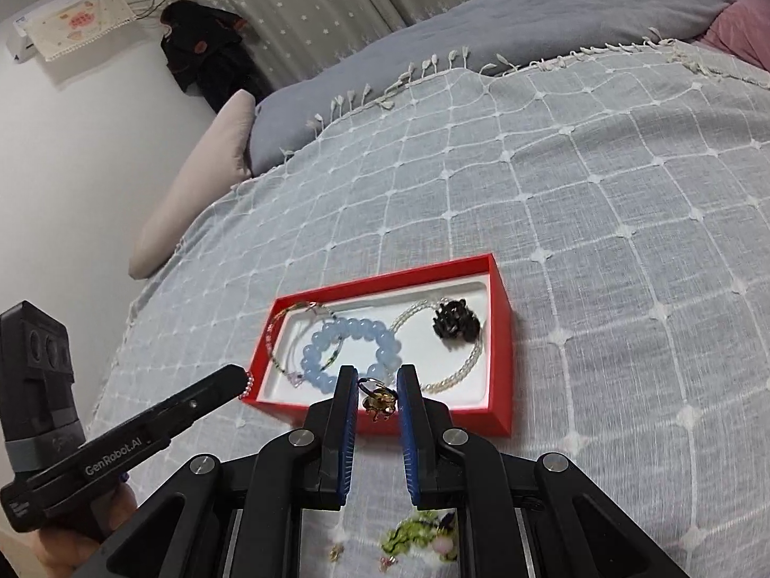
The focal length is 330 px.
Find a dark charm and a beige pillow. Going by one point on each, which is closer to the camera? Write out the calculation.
Dark charm: pixel (455, 321), depth ≈ 17.4 cm
Beige pillow: pixel (217, 166), depth ≈ 75.0 cm
Compare the depths: 17.4 < 75.0
Closer to the camera: dark charm
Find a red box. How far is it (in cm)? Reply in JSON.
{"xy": [493, 417], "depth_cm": 13.4}
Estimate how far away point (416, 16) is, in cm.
145.8
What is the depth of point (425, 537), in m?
0.15
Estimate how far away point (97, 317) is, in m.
1.11
